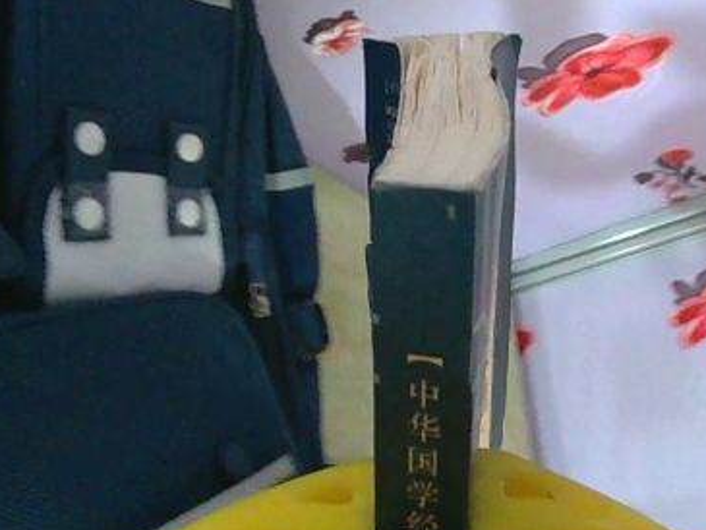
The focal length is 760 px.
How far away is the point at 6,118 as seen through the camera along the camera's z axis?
0.32 metres

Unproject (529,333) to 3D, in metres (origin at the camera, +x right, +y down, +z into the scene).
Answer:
(0.203, 0.078, 0.868)

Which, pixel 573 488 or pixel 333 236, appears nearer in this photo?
pixel 573 488

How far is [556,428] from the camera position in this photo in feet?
2.68

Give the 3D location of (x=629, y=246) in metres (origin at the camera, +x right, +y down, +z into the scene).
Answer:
(0.301, -0.020, 0.805)

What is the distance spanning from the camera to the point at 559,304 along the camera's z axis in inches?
33.53

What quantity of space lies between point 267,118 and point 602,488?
53.8 cm

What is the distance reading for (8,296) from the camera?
31.2 cm

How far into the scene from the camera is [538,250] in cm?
85.0

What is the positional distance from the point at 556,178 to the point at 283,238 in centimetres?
35.1

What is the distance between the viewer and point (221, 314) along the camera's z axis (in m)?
0.39

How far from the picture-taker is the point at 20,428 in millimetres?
293

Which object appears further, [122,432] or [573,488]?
[122,432]

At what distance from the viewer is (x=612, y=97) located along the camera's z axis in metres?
0.59

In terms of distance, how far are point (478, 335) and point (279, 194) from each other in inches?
15.51

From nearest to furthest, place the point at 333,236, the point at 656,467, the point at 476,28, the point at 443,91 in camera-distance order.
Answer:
the point at 443,91 < the point at 476,28 < the point at 333,236 < the point at 656,467

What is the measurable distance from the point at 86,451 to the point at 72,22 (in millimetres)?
179
